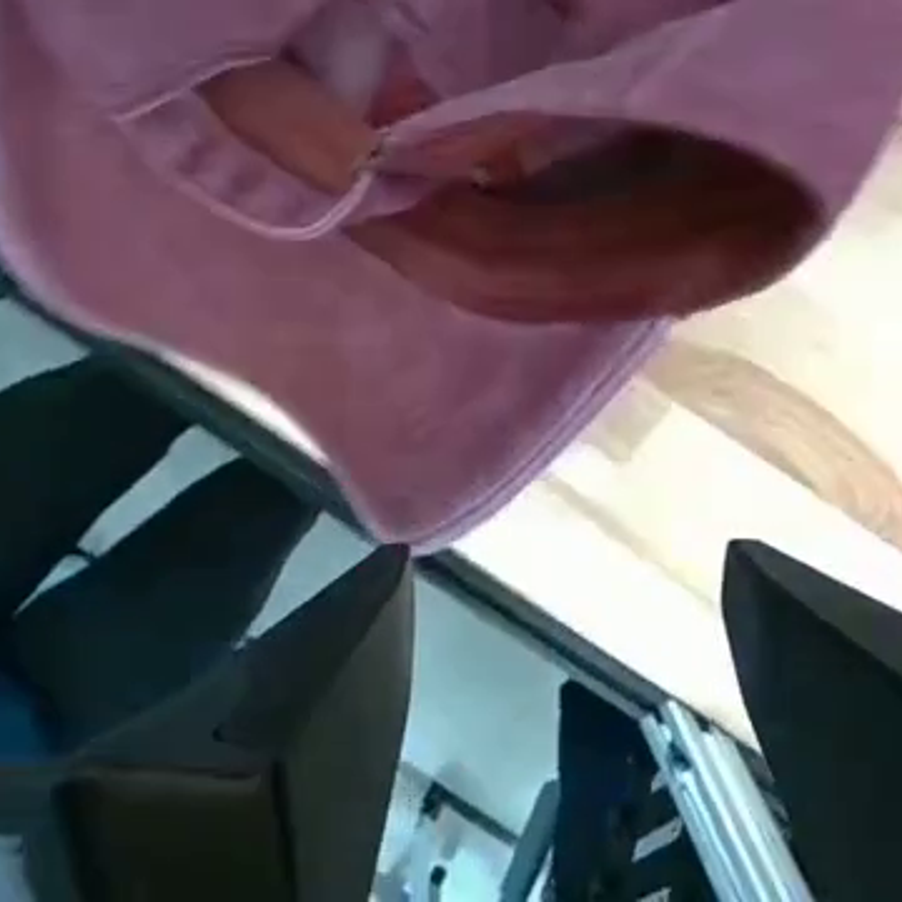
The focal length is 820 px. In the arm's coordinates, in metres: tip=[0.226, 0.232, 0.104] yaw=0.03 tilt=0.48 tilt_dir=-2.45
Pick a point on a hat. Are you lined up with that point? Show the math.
Hat: at (397, 201)
Going straight down, the gripper lands at: (739, 250)
Error right in the image ≈ -0.077 m
Error up in the image ≈ 0.010 m
Image right, in the arm's axes = (cos(yaw), sin(yaw)) = (cos(0.03), sin(0.03)) = (1.000, 0.030)
Image up, in the arm's axes = (-sin(yaw), cos(yaw)) = (-0.030, 1.000)
Move = error right * image right + error up * image up = -0.077 * (1.000, 0.030) + 0.010 * (-0.030, 1.000) = (-0.077, 0.008) m
Target = tip + move = (0.226, 0.232) + (-0.077, 0.008) = (0.149, 0.240) m
Distance to move = sqrt((-0.077)^2 + 0.008^2) = 0.077 m
Lined up (within 0.02 m)? 0.077 >= 0.02, so no
